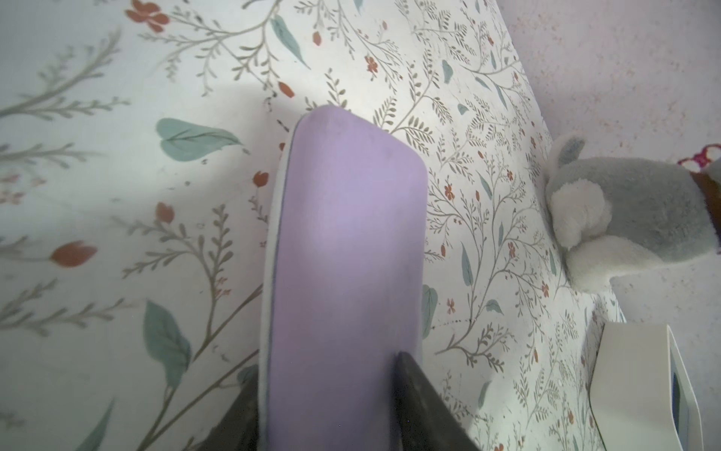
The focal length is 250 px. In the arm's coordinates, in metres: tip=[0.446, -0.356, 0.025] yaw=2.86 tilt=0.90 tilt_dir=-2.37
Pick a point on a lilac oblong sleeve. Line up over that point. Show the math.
Lilac oblong sleeve: at (343, 235)
Spot straight below the gripper: (343, 365)
Error right in the picture ~ -0.010 m
Error up in the picture ~ 0.043 m
Picture right, in the arm's axes = (cos(yaw), sin(yaw)) = (cos(2.86), sin(2.86)) = (-0.961, 0.278)
Picture up, in the arm's axes = (-sin(yaw), cos(yaw)) = (-0.278, -0.961)
Move = error right * picture right + error up * picture up = -0.010 * (-0.961, 0.278) + 0.043 * (-0.278, -0.961) = (-0.002, -0.044) m
Target = tip + move = (0.446, -0.356) + (-0.002, -0.044) = (0.444, -0.400) m
Distance to move = sqrt((-0.002)**2 + (-0.044)**2) = 0.044 m
Lined up before moving (within 0.02 m)? 0.044 >= 0.02, so no
